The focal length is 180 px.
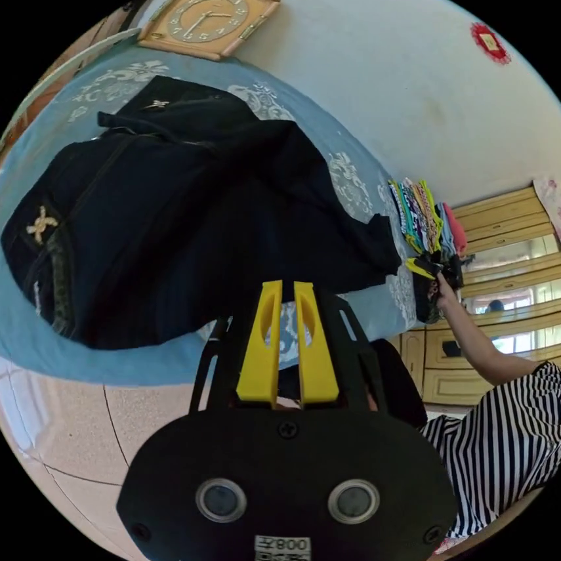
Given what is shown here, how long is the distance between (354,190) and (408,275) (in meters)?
0.469

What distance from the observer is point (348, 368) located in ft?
0.218

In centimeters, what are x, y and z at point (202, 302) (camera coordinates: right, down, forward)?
(-8.7, 2.3, 19.4)

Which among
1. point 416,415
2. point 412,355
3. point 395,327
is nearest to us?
point 416,415

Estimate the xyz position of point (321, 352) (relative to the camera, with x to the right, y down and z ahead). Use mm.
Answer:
(17, 31, 74)

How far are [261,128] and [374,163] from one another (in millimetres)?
839

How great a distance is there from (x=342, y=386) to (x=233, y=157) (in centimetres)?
26.3

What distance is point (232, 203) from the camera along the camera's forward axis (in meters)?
0.242

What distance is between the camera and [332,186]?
0.366m

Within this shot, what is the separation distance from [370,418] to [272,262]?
0.235m

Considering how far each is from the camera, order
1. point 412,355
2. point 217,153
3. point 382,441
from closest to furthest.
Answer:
1. point 382,441
2. point 217,153
3. point 412,355

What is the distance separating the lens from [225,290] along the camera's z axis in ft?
0.700

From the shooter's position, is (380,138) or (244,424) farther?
(380,138)

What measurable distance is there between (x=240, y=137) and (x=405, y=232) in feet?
2.868

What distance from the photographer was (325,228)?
351 millimetres

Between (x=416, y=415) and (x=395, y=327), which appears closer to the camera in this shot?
(x=416, y=415)

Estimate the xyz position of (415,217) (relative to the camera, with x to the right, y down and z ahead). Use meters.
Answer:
(0.650, -0.314, 0.719)

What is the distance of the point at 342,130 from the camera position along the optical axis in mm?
610

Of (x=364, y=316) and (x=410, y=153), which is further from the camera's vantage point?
(x=410, y=153)

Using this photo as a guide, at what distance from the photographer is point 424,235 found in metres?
0.710

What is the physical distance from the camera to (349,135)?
64.4 centimetres

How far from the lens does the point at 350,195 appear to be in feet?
1.673

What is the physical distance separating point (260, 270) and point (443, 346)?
1708mm
